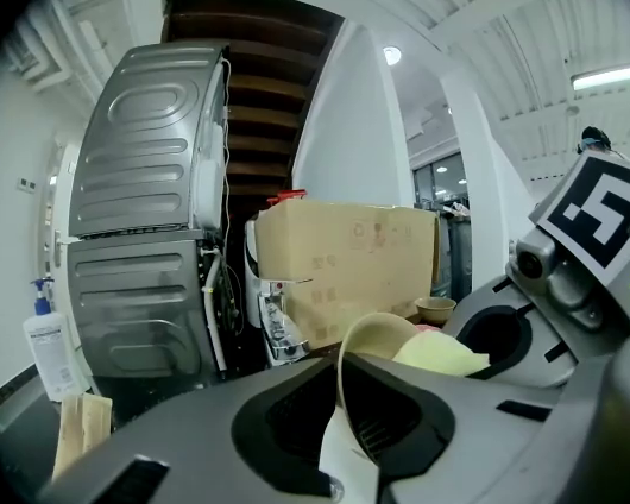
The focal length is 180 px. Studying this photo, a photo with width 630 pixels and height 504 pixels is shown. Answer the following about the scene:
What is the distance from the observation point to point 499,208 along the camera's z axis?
0.84 meters

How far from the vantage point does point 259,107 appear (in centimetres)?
134.2

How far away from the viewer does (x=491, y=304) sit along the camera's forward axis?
8.9cm

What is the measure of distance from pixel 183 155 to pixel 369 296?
0.69 m

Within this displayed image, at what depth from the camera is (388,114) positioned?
0.74 meters

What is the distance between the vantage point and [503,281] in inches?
3.58

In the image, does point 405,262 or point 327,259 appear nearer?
point 327,259

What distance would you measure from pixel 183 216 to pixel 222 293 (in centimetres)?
36.6

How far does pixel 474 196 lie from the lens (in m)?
1.00

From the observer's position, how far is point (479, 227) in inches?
38.84

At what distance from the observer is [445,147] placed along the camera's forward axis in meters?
3.16

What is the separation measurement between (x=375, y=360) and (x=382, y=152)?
0.97 meters

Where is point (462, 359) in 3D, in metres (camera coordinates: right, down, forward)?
(0.089, 0.066, 0.077)

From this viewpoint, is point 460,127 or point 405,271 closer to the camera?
point 405,271

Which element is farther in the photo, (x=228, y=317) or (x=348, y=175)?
(x=348, y=175)

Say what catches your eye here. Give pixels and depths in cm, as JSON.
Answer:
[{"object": "cloth", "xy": [439, 353], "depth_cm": 8.9}]

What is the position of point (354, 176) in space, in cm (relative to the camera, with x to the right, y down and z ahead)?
(23.7, -46.9, 104.7)

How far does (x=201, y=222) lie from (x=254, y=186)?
61.47 inches
